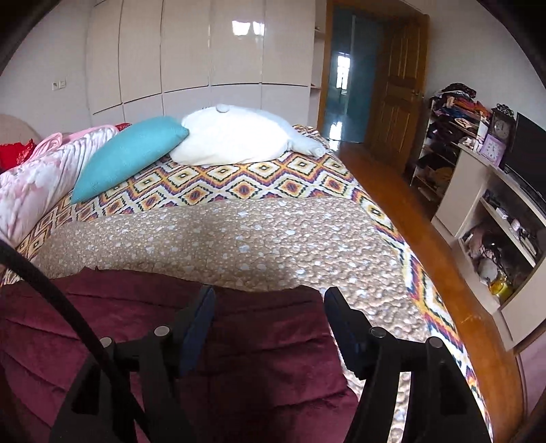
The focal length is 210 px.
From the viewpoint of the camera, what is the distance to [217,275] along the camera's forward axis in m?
0.306

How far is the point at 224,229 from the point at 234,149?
31.5 centimetres

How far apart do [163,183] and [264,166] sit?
30.7 cm

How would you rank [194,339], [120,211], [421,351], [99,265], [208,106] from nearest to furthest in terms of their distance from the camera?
[421,351] → [194,339] → [99,265] → [120,211] → [208,106]

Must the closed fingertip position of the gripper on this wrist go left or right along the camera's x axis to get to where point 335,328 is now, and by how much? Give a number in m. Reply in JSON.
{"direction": "right", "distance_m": 0.032}

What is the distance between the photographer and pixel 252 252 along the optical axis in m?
0.345

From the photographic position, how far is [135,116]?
4.574 feet

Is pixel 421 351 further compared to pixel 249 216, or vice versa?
pixel 249 216

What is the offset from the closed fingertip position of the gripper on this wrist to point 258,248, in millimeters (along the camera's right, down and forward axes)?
(-19, -12, 224)

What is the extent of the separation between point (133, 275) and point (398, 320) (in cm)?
38.1

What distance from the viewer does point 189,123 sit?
54.3 centimetres

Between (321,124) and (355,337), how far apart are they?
9.187 feet

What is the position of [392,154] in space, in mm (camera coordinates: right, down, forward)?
(1462, -945, 2046)

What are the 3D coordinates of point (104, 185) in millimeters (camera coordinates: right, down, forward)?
(-503, -151, 485)

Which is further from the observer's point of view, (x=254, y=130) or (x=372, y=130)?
(x=372, y=130)

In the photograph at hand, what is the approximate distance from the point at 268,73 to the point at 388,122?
1579 millimetres

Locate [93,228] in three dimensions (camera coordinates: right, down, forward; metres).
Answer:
(-0.425, -0.014, 0.378)

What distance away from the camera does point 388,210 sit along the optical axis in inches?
55.63

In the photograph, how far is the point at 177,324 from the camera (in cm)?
7.8

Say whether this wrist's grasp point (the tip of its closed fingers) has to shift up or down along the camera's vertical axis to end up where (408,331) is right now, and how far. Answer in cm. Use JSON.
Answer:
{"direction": "down", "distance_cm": 10.2}

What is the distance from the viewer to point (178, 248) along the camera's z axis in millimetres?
347

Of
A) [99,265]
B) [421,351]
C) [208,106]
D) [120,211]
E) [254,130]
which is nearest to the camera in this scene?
[421,351]

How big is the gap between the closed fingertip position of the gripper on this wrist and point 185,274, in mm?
222

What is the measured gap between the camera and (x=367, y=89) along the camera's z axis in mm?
2159

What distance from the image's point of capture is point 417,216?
1.369 m

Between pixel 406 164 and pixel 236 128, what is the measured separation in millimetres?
2081

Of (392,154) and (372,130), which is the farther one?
(372,130)
